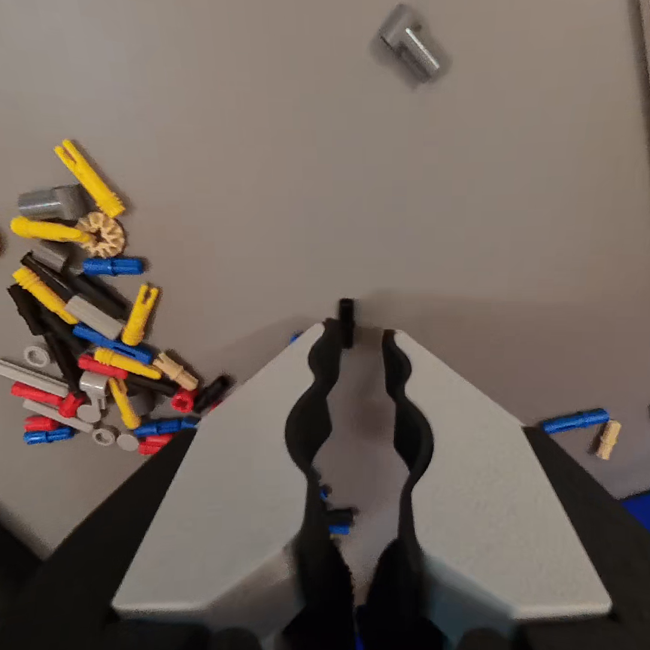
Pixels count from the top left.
> How much distance lies between the spot at pixel x=344, y=222 and the spot at pixel x=157, y=316, point to point?
A. 1.5 cm
B. 6.7 cm
C. 3.2 cm
B
> Please verify whether the lens is less than 30 cm from the spot at pixel x=344, y=222.
A. Yes
B. No
A
> Quick one: depth of the spot at pixel x=363, y=239?
A. 29.0 cm
B. 14.9 cm
C. 3.9 cm
D. 7.7 cm
B
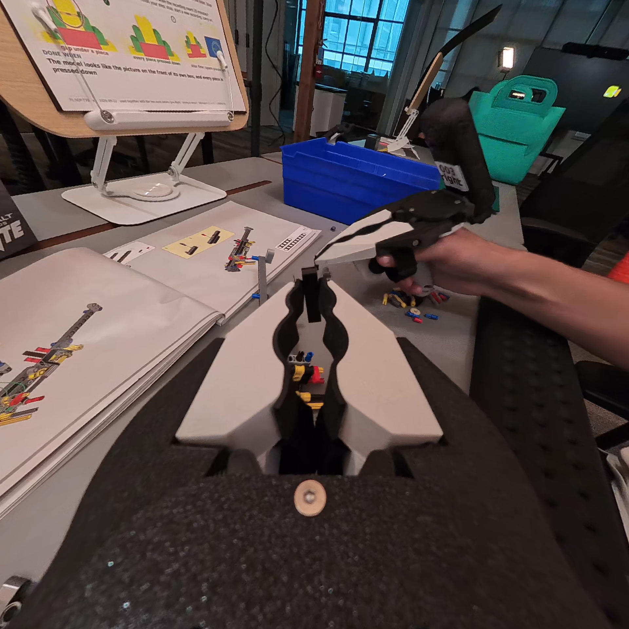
> How much distance lies between the spot at pixel x=585, y=435 and the spot at pixel x=183, y=66, point to point?
A. 63.2 cm
B. 40.5 cm
A
> Please verify whether the lens is less than 8 cm from the spot at pixel x=551, y=626.
A. No
B. Yes
B
> Quick one: depth of the spot at pixel x=294, y=316?
A. 11.3 cm
B. 15.8 cm
A
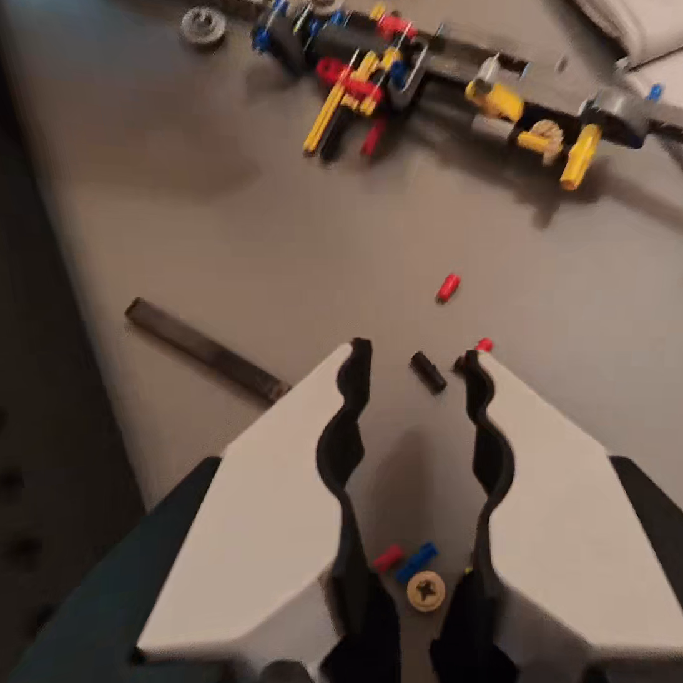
> How much distance lies between the spot at pixel x=197, y=324 and the spot at pixel x=618, y=185, point to point?
A. 34.5 cm
B. 18.1 cm
B
> Please verify whether the lens is less than 6 cm from the spot at pixel x=517, y=509.
A. Yes
B. No
B
> Quick one: depth of the spot at pixel x=197, y=324?
A. 185.2 cm
B. 42.7 cm
C. 20.5 cm
D. 88.9 cm
C
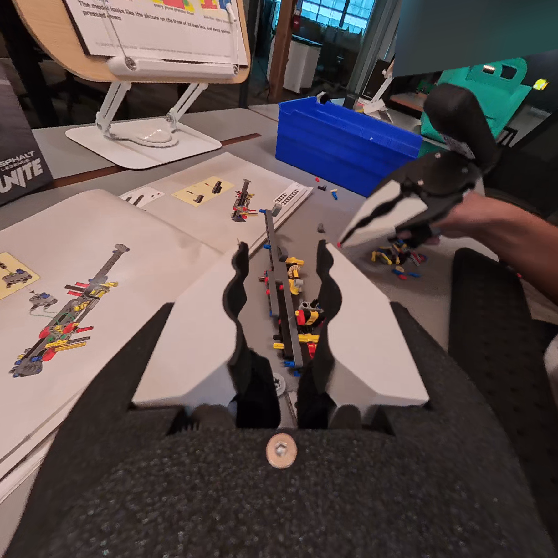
> How much distance lies between the spot at pixel x=289, y=64 and the spot at pixel x=551, y=159, point to point?
A. 745.3 cm
B. 490.7 cm
B
> Please verify whether the lens is less than 4 cm from the spot at pixel x=437, y=346.
A. No
B. Yes
A
> Quick one: depth of the spot at pixel x=340, y=185?
A. 189.1 cm
B. 52.1 cm
C. 27.4 cm
D. 99.3 cm
B
